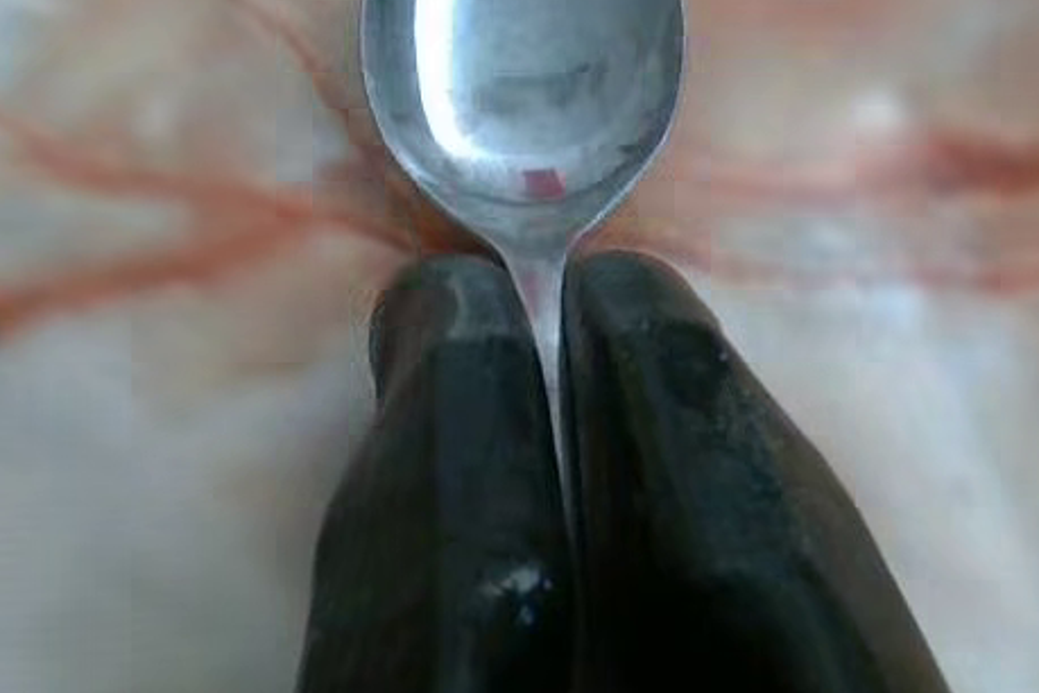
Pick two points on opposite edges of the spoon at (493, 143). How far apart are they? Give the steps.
True span ≈ 3.8 cm
Edges: (374, 111), (634, 182)
Apparent span = √((634 − 374)² + (182 − 111)²) = 270 px
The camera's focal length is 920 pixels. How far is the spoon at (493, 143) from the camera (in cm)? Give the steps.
Depth = focal length × true span ÷ apparent span = 920 × 3.8 ÷ 270 = 12.9 cm
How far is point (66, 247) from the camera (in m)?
0.131
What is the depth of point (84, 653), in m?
0.100
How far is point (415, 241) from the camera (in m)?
0.126
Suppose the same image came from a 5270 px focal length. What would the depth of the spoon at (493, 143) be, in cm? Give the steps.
Depth = focal length × true span ÷ apparent span = 5270 × 3.8 ÷ 270 = 74.2 cm
